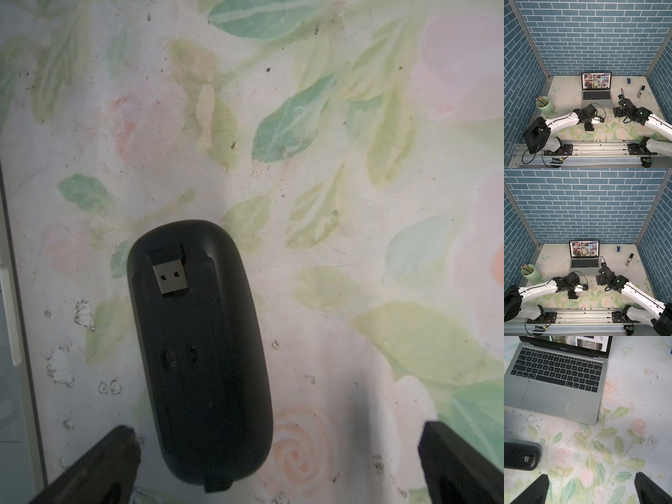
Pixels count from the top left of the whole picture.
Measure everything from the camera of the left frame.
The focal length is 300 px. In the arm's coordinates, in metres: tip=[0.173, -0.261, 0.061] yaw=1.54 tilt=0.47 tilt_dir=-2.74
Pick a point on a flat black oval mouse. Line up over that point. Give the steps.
Flat black oval mouse: pixel (204, 365)
Spot straight below the gripper: (302, 364)
Gap right in the picture ≈ -0.037 m
Gap up in the picture ≈ 0.007 m
Picture right, in the arm's axes = (cos(yaw), sin(yaw)) = (cos(1.54), sin(1.54)) = (0.031, 1.000)
Picture up, in the arm's axes = (-sin(yaw), cos(yaw)) = (-1.000, 0.031)
Move = gap right × picture right + gap up × picture up = -0.037 × (0.031, 1.000) + 0.007 × (-1.000, 0.031) = (-0.008, -0.037) m
New position = tip + move = (0.173, -0.261) + (-0.008, -0.037) = (0.165, -0.298) m
Distance to move = √((-0.008)² + (-0.037)²) = 0.038 m
Lined up before the move (within 0.02 m)? 0.038 ≥ 0.02, so no
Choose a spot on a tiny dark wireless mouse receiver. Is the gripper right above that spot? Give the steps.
Tiny dark wireless mouse receiver: pixel (171, 277)
Spot straight below the gripper: (302, 364)
Gap right in the picture ≈ -0.051 m
Gap up in the picture ≈ 0.041 m
Picture right, in the arm's axes = (cos(yaw), sin(yaw)) = (cos(1.54), sin(1.54)) = (0.031, 1.000)
Picture up, in the arm's axes = (-sin(yaw), cos(yaw)) = (-1.000, 0.031)
Move = gap right × picture right + gap up × picture up = -0.051 × (0.031, 1.000) + 0.041 × (-1.000, 0.031) = (-0.043, -0.050) m
New position = tip + move = (0.173, -0.261) + (-0.043, -0.050) = (0.130, -0.311) m
Distance to move = √((-0.043)² + (-0.050)²) = 0.066 m
Lined up (within 0.02 m)? 0.066 ≥ 0.02, so no
